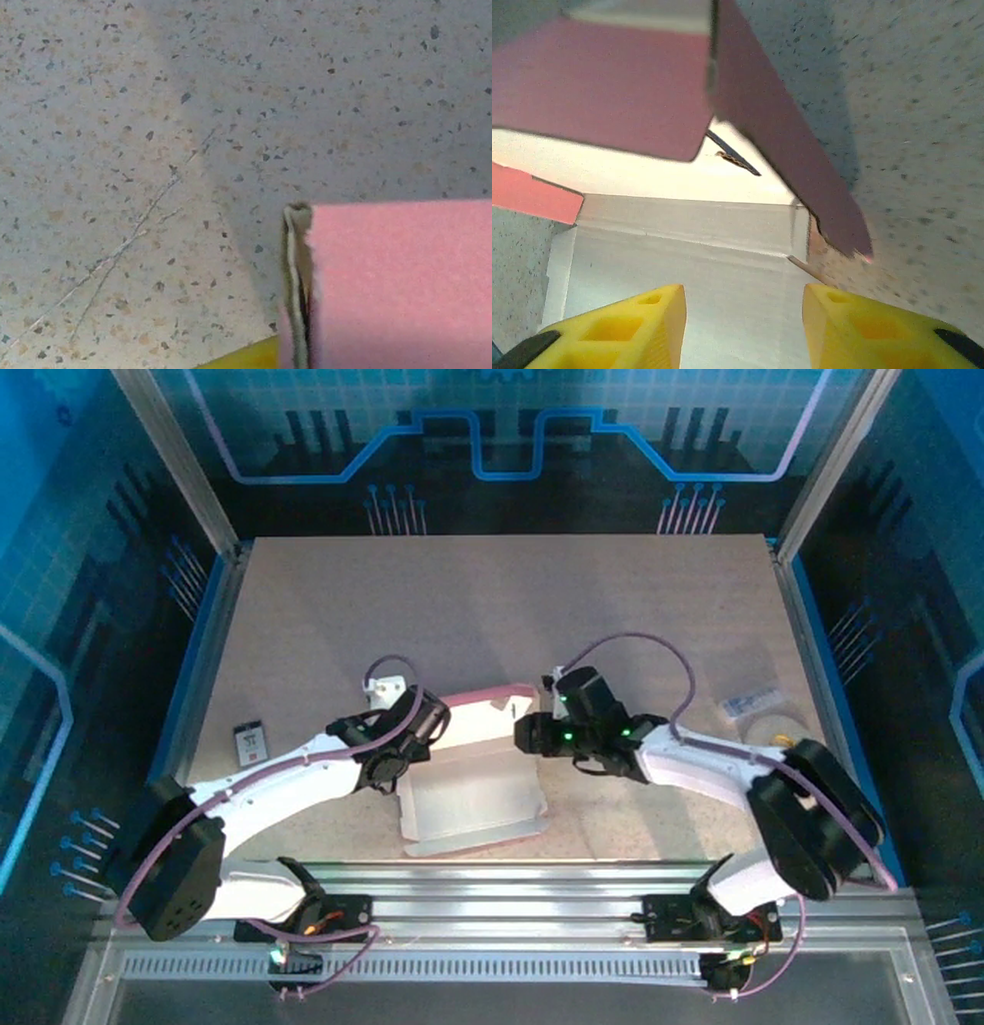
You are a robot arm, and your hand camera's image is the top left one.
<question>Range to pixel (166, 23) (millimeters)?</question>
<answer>191 millimeters</answer>
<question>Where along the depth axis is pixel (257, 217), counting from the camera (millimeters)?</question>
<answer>173 millimeters</answer>
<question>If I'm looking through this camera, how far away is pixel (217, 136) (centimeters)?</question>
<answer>18.0 centimeters</answer>
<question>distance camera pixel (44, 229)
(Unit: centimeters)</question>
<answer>18.3 centimeters</answer>
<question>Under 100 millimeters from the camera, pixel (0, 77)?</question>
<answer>nope</answer>
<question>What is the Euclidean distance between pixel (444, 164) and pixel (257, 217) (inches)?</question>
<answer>2.7 inches</answer>
